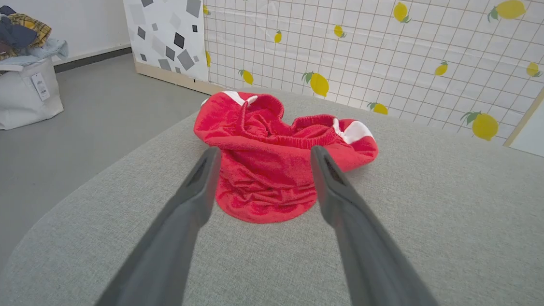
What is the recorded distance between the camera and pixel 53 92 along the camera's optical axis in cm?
96.0

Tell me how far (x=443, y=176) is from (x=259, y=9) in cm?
87.0

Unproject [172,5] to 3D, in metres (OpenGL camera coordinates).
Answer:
(-0.458, 0.686, -1.009)

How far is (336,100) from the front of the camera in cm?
96.9

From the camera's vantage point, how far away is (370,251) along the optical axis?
65 millimetres

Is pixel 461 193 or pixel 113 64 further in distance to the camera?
pixel 113 64

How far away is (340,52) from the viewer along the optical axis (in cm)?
86.7

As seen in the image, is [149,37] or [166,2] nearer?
[166,2]

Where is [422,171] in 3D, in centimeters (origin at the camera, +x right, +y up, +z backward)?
(19.0, -2.3, -31.2)

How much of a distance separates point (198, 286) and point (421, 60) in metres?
0.91

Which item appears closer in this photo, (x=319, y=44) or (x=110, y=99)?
(x=319, y=44)

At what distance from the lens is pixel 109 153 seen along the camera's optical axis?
2.775ft

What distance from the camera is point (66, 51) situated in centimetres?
96.0

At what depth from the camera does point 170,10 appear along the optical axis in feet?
3.38

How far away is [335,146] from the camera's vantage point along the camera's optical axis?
0.25 m

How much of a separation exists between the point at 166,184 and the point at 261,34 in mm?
856

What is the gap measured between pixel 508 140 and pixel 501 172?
2.211 feet

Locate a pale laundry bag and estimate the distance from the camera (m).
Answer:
[6,93], 0.799 m
